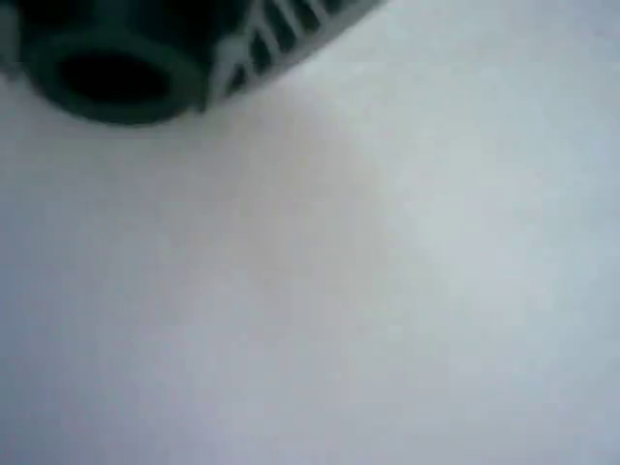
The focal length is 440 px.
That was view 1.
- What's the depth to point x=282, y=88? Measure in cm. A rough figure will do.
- Approx. 12 cm
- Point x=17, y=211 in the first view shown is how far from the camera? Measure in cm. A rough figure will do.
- Approx. 13 cm
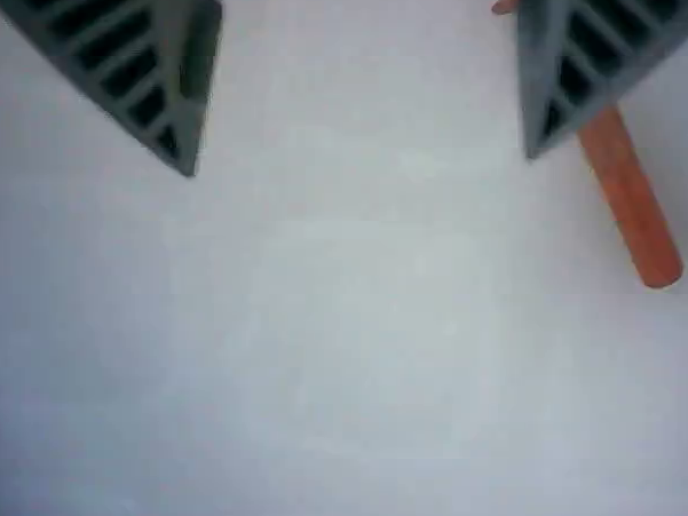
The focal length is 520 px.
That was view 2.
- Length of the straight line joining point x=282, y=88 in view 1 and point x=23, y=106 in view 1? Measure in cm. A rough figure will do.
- Approx. 7 cm
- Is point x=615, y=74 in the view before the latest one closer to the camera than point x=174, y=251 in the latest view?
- Yep
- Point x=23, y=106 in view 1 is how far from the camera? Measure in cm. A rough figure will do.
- Approx. 12 cm
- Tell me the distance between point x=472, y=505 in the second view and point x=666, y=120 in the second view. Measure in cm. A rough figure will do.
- Approx. 19 cm
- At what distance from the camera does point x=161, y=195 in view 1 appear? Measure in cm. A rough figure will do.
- Approx. 13 cm
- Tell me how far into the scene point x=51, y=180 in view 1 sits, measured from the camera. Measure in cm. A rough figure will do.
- Approx. 13 cm
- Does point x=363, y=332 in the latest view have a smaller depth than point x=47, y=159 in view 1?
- Nope
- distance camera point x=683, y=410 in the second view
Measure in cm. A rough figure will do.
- Approx. 23 cm
